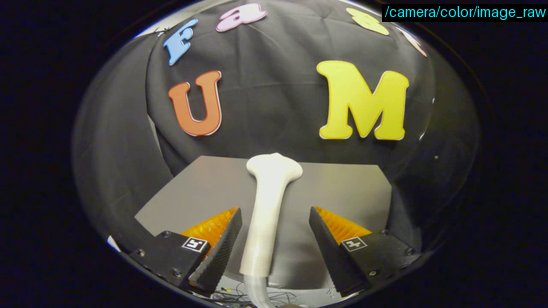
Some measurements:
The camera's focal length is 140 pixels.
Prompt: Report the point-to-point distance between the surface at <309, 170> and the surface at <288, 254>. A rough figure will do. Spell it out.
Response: Eight inches

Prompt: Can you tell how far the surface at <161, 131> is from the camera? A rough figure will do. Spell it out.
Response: Nineteen inches

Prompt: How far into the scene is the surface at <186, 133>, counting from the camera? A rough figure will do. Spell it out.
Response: Twenty-one inches

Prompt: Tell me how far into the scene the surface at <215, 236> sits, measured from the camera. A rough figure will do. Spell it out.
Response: Three inches

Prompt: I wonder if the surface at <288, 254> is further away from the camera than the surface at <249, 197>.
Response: No

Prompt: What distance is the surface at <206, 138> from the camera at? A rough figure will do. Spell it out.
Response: Twenty-one inches

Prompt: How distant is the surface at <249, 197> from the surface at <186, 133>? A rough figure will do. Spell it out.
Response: Twenty-one inches

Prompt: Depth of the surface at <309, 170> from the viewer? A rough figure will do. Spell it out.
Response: Eleven inches

